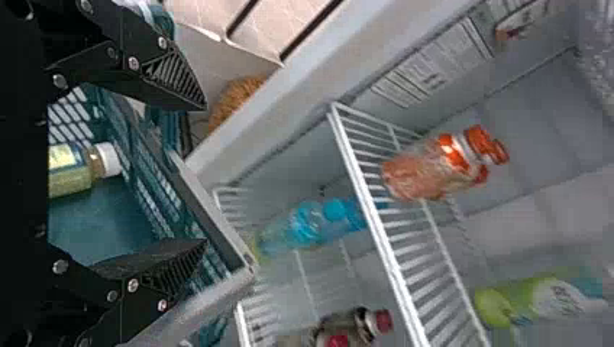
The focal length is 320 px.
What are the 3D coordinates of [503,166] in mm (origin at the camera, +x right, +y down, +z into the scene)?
(356, -10, 581)

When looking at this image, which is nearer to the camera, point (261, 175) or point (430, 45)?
point (430, 45)

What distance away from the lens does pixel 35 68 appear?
0.265ft

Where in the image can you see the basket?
(96, 217)

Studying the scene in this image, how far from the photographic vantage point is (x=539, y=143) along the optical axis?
547 millimetres

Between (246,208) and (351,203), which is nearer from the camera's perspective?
(351,203)

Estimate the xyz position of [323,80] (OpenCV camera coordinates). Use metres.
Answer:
(0.015, -0.114, 0.390)

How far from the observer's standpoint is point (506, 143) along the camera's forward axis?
0.580 metres

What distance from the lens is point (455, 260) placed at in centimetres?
60.9

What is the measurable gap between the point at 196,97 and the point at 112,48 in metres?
0.053

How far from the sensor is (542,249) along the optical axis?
0.532 m

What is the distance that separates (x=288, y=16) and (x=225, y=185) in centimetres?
140.9

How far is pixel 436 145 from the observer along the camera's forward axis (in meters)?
0.374

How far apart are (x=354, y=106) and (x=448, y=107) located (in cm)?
22.6

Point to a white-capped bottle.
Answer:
(71, 169)

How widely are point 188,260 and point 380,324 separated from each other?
0.480 m

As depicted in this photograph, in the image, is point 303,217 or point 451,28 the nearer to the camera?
point 451,28

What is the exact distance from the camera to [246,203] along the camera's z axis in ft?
2.088

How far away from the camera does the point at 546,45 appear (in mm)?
470
